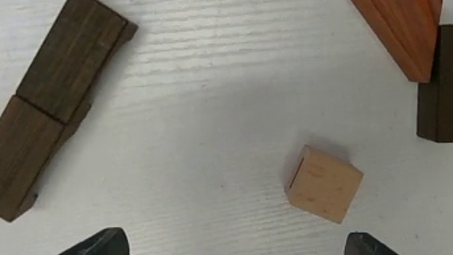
(1) The dark brown block at <447, 81> stays where it is. Does the lone pale cube at <322, 184> need to be moved left or right to reach it?
a: left b: right
Solution: b: right
(2) So in this frame, is the red-brown wedge off to the left or the right of the gripper?
a: left b: right
Solution: b: right
(3) In the image, is the red-brown wedge up or down from the lone pale cube at <322, 184>?
a: up b: down
Solution: a: up
(4) To bring the lone pale cube at <322, 184> over to the dark brown block at <447, 81>, does the robot need to move it down or up in the image?
a: down b: up
Solution: b: up
